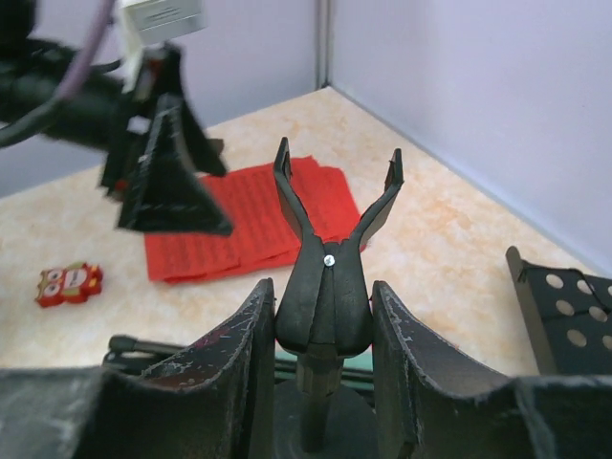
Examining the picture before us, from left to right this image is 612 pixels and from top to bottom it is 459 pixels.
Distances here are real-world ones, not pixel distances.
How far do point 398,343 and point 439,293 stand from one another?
486mm

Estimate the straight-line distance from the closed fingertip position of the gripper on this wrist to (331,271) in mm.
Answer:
15

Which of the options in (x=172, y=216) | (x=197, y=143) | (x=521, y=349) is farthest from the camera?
(x=521, y=349)

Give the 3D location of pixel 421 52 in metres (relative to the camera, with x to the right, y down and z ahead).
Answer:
(0.203, -0.311, 0.710)

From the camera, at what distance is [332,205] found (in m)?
0.651

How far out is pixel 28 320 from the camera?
528mm

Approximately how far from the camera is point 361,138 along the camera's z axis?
79.2 cm

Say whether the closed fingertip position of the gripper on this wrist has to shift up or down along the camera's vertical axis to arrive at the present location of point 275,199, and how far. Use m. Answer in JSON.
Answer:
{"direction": "up", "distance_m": 0.069}

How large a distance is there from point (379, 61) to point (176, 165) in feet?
2.104

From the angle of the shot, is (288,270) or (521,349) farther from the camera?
(288,270)

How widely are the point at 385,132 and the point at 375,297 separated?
719 millimetres

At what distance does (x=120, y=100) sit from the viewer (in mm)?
272

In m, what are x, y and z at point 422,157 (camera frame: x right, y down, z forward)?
(0.216, -0.134, 0.751)

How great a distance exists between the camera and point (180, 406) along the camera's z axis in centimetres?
4.9

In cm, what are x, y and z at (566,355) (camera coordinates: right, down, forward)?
(27.9, 13.5, 41.6)

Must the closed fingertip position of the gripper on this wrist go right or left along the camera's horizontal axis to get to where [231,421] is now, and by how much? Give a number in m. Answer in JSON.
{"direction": "left", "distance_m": 0.021}

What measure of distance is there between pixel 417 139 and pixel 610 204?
351mm

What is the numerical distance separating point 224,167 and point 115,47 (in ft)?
1.363

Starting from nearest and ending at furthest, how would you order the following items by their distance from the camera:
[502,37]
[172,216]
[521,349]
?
[172,216] → [521,349] → [502,37]

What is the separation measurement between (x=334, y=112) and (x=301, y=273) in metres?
0.764

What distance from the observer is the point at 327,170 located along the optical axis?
71.5 centimetres

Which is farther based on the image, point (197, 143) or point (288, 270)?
point (288, 270)

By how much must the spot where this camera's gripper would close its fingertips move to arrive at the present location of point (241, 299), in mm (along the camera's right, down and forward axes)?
(-91, 70, 396)

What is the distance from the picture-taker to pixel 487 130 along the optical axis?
26.12 inches

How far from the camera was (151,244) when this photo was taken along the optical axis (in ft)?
1.975

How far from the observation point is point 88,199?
67.6 centimetres

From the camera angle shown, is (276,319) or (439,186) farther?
(439,186)
